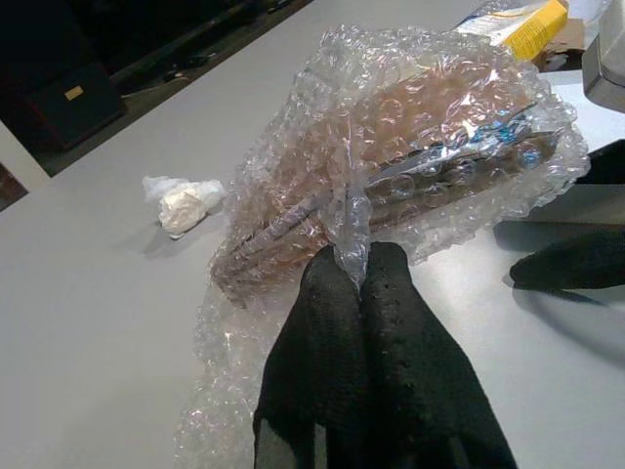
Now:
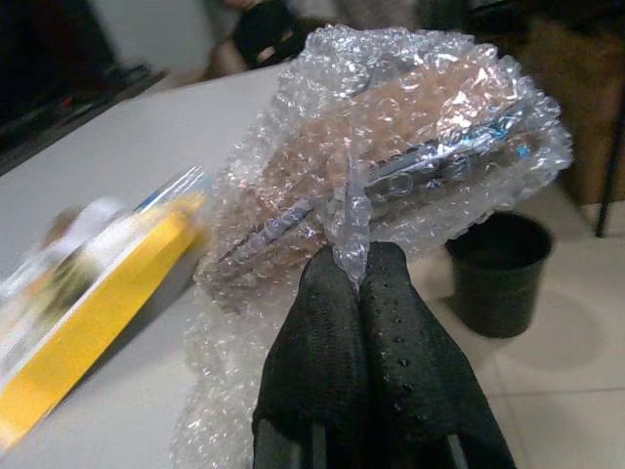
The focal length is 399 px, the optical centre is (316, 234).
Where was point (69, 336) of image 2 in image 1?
hidden
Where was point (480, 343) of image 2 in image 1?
out of view
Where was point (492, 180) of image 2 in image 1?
moved
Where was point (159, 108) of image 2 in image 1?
out of view
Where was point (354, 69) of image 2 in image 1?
moved
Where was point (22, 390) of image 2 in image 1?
hidden
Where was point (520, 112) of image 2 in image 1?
moved
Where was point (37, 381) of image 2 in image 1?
hidden
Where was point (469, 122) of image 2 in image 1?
moved
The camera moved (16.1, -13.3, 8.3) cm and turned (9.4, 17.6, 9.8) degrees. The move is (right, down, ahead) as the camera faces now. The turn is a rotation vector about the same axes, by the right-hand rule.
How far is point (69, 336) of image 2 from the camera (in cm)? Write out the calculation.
Match in image 1: hidden, so can't triangulate
Depth ≈ 27.3 cm
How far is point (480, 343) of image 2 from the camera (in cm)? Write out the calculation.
Match in image 1: out of view, so can't triangulate
Depth ≈ 97.2 cm
